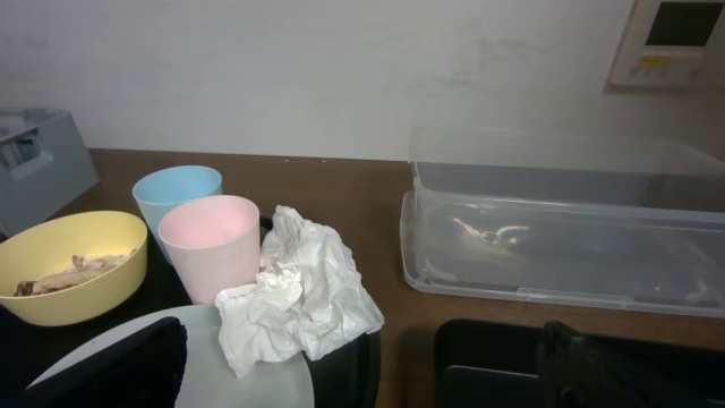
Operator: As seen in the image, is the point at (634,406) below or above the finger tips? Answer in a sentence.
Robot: In the image, the point at (634,406) is below the finger tips.
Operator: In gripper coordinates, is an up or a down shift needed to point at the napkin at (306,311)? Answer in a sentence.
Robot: Move down.
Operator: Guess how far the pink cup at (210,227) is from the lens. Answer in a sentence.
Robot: I'd say 326 mm.
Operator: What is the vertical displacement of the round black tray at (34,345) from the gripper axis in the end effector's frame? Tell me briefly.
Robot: Estimate: 148 mm down.
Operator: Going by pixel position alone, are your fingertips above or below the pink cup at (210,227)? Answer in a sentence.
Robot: In the photo, the fingertips are below the pink cup at (210,227).
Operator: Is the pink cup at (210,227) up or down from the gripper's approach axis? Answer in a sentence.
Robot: Move down.
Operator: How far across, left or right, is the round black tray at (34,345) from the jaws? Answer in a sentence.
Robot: It comes to 254 mm left.
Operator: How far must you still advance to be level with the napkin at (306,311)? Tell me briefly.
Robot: 135 mm forward.
